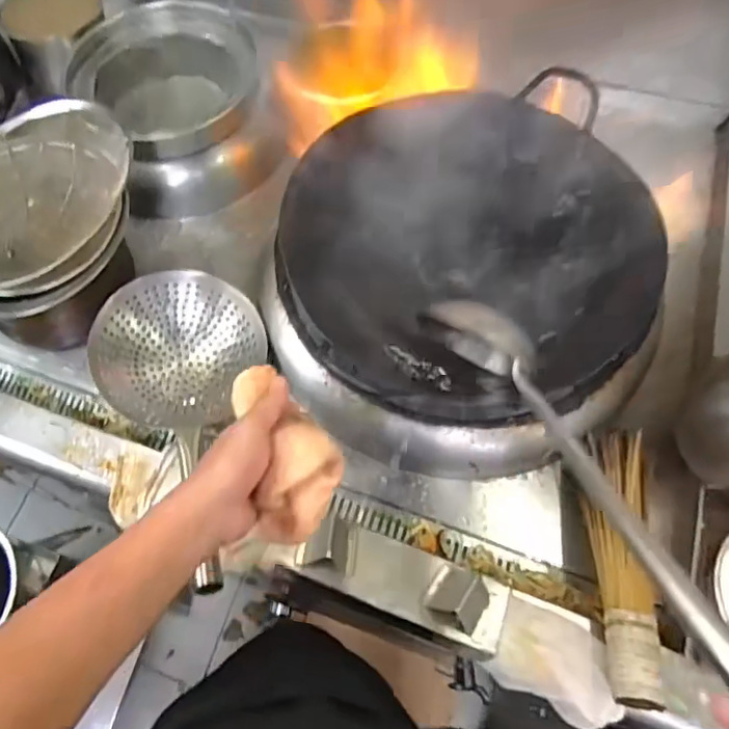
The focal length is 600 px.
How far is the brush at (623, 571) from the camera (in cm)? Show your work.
Edge pixels: (609, 433), (632, 708)
Real size across the line of sight ≈ 30.4 cm
Size in the image = √((632 − 609)² + (708 − 433)²) = 276 px
Distance = focal length × real size / size in the image = 600 × 30.4 / 276 = 66.1 cm
